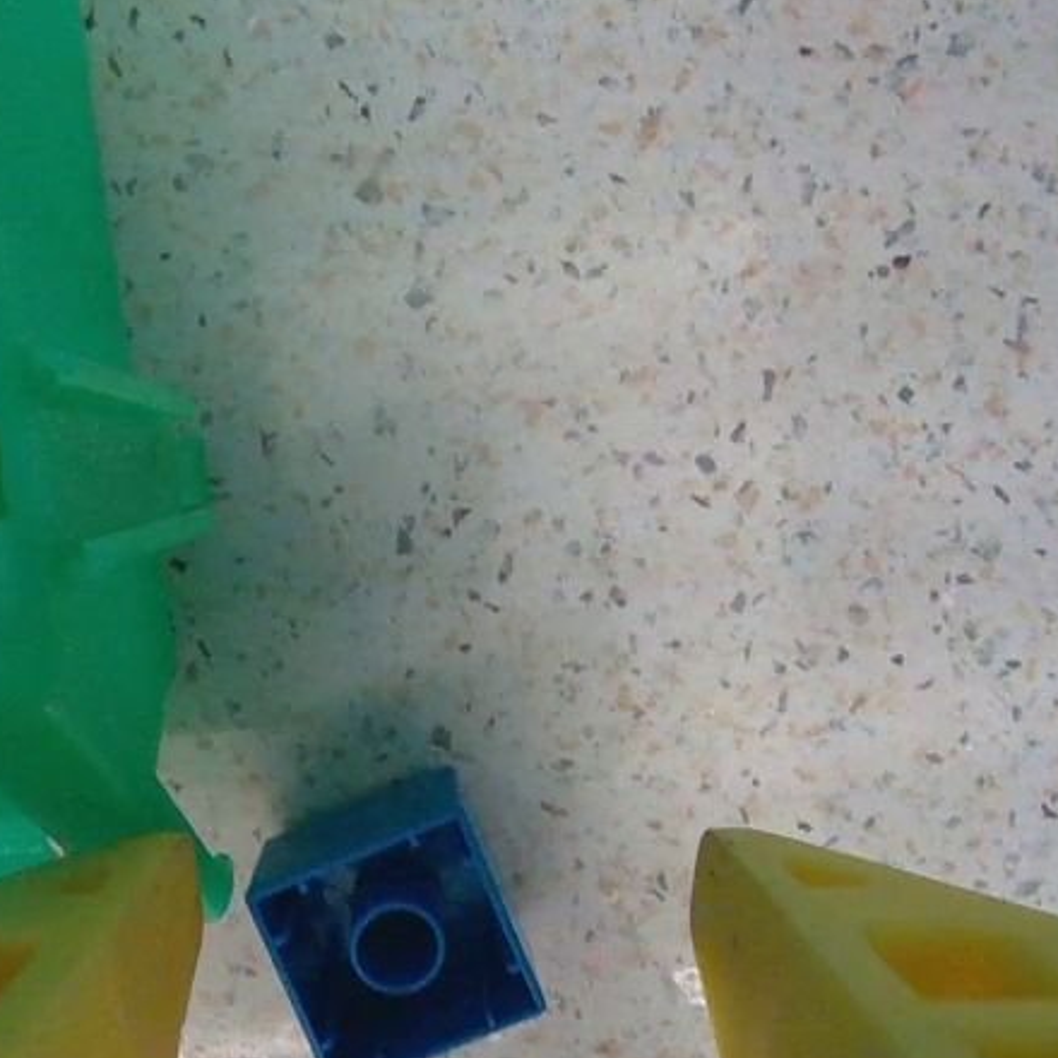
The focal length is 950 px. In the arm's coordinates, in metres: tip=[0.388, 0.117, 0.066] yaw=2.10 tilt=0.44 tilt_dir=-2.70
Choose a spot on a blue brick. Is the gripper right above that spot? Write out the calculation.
Blue brick: pixel (395, 924)
Spot straight below the gripper: (429, 762)
Gap right in the image ~ -0.005 m
Gap up in the image ~ -0.021 m
Image right, in the arm's axes = (cos(yaw), sin(yaw)) = (cos(2.10), sin(2.10)) = (-0.505, 0.863)
Image up, in the arm's axes = (-sin(yaw), cos(yaw)) = (-0.863, -0.505)
Move = gap right * image right + gap up * image up = -0.005 * (-0.505, 0.863) + (-0.021) * (-0.863, -0.505) = (0.021, 0.006) m
Goal = tip + move = (0.388, 0.117) + (0.021, 0.006) = (0.409, 0.123) m
Length of the move = sqrt(0.021**2 + 0.006**2) = 0.022 m
Lined up (within 0.02 m)? 0.022 >= 0.02, so no
